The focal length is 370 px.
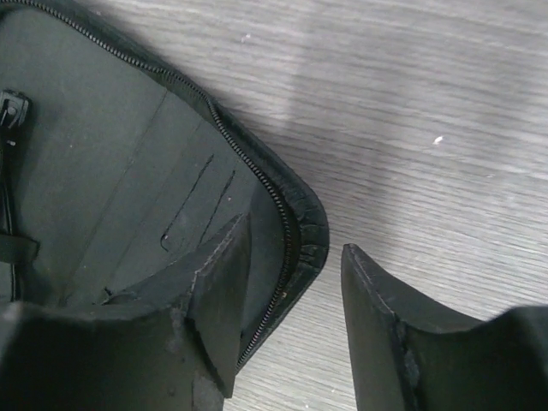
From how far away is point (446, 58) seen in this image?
14.4 cm

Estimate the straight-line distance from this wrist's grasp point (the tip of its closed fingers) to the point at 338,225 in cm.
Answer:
3.4

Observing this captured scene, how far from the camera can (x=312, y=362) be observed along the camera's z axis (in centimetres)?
19.6

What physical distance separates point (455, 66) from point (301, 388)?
0.581 ft

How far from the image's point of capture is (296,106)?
16.5 cm

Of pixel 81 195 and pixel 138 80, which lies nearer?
pixel 138 80

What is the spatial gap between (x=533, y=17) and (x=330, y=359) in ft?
0.583

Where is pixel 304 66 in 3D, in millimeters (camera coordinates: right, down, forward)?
(13, -60, 159)

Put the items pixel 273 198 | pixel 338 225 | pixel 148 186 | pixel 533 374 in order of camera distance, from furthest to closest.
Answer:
pixel 148 186
pixel 338 225
pixel 273 198
pixel 533 374

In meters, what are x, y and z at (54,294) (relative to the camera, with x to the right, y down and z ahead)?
(-0.128, 0.052, 0.224)

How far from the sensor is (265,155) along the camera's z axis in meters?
0.157

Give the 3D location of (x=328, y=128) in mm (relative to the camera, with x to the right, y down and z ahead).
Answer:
(24, -34, 163)

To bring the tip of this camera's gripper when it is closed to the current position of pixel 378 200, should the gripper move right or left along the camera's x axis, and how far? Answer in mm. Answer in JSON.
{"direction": "right", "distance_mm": 40}

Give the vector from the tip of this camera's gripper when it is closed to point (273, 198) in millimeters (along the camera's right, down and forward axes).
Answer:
(-7, -20, 2)

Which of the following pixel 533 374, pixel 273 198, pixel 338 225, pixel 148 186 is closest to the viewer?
pixel 533 374

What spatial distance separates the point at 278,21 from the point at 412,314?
0.134m

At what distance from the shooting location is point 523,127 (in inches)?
5.60

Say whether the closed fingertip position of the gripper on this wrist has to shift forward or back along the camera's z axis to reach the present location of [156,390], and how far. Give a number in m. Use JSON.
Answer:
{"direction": "back", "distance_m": 0.090}

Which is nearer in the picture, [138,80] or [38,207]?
[138,80]

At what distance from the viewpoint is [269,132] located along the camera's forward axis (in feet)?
0.560

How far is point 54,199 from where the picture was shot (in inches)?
8.21

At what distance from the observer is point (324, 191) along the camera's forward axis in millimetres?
171

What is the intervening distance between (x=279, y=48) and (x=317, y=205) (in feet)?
0.230

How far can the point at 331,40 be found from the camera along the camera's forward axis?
0.154 metres

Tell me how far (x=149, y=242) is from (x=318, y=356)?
108 millimetres

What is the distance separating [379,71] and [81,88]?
14.3 cm
